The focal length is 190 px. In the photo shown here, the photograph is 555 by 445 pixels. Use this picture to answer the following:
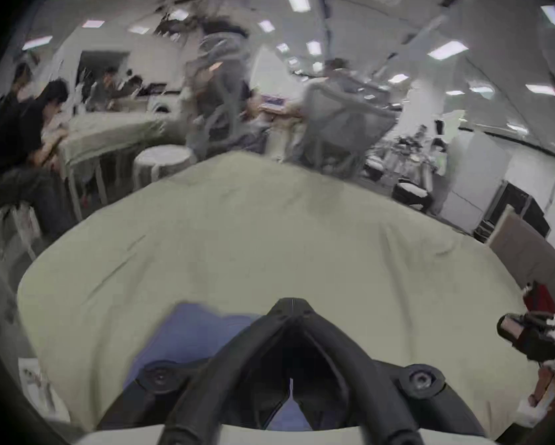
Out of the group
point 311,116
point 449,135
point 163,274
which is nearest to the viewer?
point 163,274

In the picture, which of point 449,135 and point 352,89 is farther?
point 449,135

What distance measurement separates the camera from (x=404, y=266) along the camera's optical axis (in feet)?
1.450

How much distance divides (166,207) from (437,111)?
6624 mm

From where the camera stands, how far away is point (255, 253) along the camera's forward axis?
1.263 feet

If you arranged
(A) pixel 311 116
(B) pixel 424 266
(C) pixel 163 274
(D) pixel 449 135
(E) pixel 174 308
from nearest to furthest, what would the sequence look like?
(E) pixel 174 308
(C) pixel 163 274
(B) pixel 424 266
(A) pixel 311 116
(D) pixel 449 135

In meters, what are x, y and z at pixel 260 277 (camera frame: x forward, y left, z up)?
(0.336, 0.033, -0.100)

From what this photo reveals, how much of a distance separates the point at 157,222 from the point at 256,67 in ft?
22.623

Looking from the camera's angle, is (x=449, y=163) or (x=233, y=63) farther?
(x=449, y=163)

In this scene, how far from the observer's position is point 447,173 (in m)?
2.359

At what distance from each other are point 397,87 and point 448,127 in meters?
3.959

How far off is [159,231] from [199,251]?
0.381ft

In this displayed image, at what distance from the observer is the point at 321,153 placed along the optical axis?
3.420 ft

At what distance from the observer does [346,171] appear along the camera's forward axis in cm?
109.7

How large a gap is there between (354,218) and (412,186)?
8.782 feet

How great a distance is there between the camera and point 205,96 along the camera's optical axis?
933mm

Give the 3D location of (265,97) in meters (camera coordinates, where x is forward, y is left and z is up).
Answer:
(1.709, 0.154, 1.307)

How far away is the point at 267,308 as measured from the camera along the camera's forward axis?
28.4cm

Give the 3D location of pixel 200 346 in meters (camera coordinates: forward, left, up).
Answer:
(0.202, 0.105, -0.162)

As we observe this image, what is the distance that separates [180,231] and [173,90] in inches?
87.80

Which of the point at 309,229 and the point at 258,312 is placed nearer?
the point at 258,312

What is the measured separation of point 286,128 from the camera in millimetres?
1252

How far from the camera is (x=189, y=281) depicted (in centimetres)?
29.2
